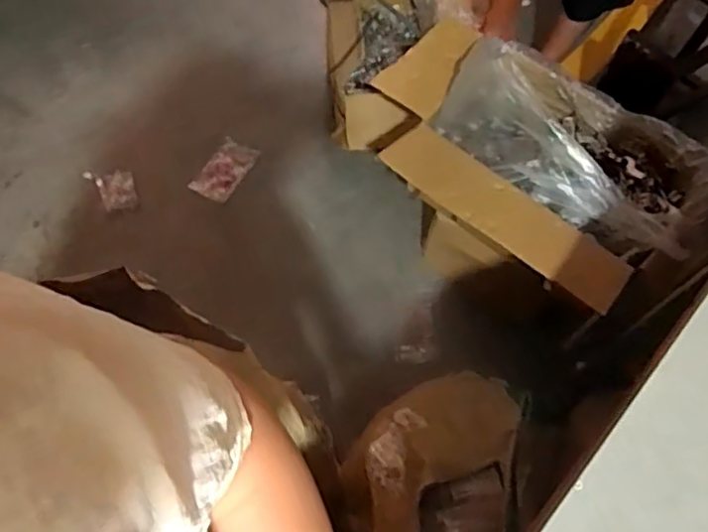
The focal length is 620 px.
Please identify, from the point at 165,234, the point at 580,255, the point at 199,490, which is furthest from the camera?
the point at 165,234

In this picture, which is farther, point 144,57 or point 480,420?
point 144,57

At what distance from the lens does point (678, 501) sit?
495mm

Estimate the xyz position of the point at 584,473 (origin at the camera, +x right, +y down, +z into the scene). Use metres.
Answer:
(0.186, 0.168, 0.502)

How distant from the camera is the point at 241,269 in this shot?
148.2 cm

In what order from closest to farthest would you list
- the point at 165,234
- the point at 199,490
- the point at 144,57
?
the point at 199,490, the point at 165,234, the point at 144,57

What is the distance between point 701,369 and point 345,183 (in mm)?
1076

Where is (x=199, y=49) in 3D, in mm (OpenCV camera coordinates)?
(-428, -602, 1727)

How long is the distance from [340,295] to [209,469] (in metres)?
1.170

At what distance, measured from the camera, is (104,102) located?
1.674m

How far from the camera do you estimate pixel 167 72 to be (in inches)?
66.93

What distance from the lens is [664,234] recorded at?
1.003 metres

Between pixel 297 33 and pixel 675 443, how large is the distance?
4.842 ft

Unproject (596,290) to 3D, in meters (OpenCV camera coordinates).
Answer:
(0.372, 0.037, 0.953)

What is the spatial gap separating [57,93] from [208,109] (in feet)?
1.449

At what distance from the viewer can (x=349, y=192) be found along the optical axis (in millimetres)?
1516

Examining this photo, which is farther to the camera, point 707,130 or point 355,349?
point 707,130

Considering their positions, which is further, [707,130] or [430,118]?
[707,130]

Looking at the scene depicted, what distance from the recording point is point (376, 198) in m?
1.491

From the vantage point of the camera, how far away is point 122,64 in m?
1.718

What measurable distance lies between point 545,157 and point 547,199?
0.082 metres

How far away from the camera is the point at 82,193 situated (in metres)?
1.573

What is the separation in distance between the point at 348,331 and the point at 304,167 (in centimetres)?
44.4
